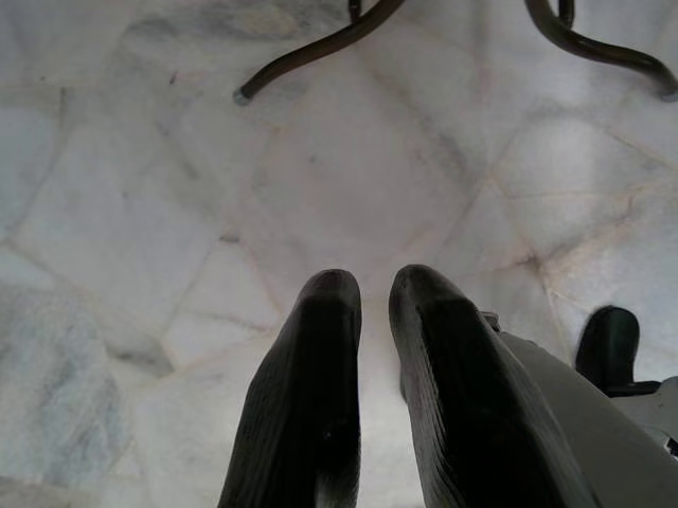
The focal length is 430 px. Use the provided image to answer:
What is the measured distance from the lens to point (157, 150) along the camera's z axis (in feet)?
2.405

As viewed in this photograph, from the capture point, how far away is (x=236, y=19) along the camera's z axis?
28.29 inches

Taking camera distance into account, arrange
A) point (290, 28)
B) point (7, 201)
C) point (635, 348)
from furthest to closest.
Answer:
point (7, 201), point (290, 28), point (635, 348)

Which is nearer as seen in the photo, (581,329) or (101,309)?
(581,329)

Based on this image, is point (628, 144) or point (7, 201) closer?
point (628, 144)

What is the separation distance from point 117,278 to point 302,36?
0.509 meters

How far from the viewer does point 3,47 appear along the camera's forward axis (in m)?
0.852

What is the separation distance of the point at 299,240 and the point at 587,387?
56.3 centimetres

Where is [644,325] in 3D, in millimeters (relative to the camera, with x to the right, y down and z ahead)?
(441, 108, 614)

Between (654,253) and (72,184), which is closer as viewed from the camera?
(654,253)

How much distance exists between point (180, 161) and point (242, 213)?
0.144 metres

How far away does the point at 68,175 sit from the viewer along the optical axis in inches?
30.83

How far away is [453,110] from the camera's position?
66.1cm

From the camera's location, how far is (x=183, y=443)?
692 millimetres

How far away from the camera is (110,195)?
0.744 m

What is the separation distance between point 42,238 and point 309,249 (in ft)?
1.602

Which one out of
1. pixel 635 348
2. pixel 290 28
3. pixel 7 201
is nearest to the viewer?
pixel 635 348

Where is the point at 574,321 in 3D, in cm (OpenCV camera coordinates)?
(34.4, 10.3, 62.5)

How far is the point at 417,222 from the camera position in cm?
66.0

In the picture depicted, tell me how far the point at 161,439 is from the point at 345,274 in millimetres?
728

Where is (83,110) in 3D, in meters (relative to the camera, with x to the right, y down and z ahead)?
(-0.494, -0.270, 0.809)

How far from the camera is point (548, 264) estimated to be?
0.633m

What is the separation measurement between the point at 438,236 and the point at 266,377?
61.0cm
